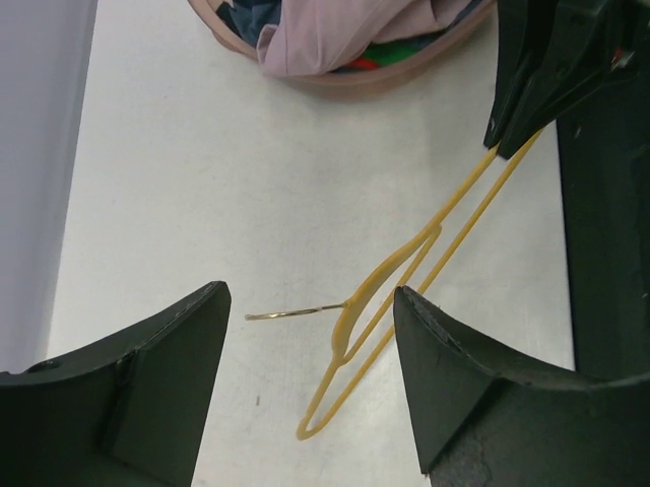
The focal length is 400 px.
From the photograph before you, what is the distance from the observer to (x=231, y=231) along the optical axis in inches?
21.29

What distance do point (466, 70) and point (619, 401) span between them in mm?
522

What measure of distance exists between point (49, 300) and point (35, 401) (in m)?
0.689

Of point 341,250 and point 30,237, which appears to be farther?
point 30,237

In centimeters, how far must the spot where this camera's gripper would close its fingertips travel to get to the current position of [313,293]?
34.5

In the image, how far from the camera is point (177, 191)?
0.580 meters

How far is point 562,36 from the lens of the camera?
218 mm

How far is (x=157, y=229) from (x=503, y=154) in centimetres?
47.1

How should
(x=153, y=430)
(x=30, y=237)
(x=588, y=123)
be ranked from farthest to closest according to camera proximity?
(x=30, y=237)
(x=588, y=123)
(x=153, y=430)

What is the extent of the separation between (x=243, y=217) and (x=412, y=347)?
449 mm

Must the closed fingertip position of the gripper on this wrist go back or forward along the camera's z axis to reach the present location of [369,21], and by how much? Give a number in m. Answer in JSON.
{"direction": "forward", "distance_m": 0.229}

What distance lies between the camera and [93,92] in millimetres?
670

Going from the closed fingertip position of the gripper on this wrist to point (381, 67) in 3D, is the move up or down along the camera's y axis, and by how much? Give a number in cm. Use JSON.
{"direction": "up", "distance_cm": 20.0}

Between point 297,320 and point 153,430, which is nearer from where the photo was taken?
point 153,430

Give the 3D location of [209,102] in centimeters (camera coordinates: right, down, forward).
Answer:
(-16.8, -21.6, 59.1)

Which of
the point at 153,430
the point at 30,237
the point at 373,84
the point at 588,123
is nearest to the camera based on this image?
the point at 153,430

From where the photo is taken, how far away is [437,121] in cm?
48.3

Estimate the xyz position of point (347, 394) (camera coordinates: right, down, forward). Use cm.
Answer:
(2.9, 16.8, 45.8)

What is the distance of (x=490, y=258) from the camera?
43.9 cm

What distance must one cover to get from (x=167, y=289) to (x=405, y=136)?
0.380 metres

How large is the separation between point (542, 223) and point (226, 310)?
1.294ft

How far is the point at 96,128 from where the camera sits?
0.652 meters

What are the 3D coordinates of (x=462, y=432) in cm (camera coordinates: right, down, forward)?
(2.6, 3.5, 7.5)

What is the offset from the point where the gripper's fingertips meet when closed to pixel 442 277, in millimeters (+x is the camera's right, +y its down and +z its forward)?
(140, 16, 301)

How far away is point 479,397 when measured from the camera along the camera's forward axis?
0.066 meters

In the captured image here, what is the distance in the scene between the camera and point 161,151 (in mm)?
601

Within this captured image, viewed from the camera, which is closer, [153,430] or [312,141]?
[153,430]
